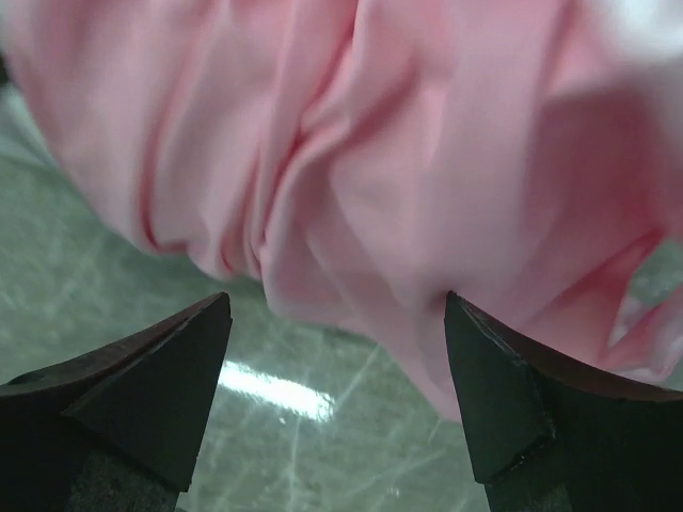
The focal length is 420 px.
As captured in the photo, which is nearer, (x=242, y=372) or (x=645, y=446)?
(x=645, y=446)

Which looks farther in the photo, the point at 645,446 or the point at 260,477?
the point at 260,477

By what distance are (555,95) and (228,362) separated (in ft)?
1.111

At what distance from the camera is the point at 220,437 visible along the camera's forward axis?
0.369 metres

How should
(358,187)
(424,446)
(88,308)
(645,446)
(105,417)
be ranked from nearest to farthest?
(645,446) < (105,417) < (358,187) < (424,446) < (88,308)

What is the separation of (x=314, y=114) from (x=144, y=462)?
0.117 m

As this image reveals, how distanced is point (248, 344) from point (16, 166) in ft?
1.078

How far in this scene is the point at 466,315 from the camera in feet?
0.404

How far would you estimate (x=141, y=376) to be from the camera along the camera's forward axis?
8.8 centimetres

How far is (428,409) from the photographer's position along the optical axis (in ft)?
1.135

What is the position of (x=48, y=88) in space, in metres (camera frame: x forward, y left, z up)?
(0.192, 0.139, 0.077)

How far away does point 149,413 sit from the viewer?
92mm

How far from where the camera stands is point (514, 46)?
0.404 feet

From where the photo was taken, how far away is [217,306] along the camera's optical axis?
0.136 meters

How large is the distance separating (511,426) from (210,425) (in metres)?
0.346

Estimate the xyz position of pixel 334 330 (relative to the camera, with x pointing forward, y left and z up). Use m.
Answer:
(0.368, 0.014, -0.067)

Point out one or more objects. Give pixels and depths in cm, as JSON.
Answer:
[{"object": "pink folds", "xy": [404, 161], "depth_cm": 14.6}]

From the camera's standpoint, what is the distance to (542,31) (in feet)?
0.393
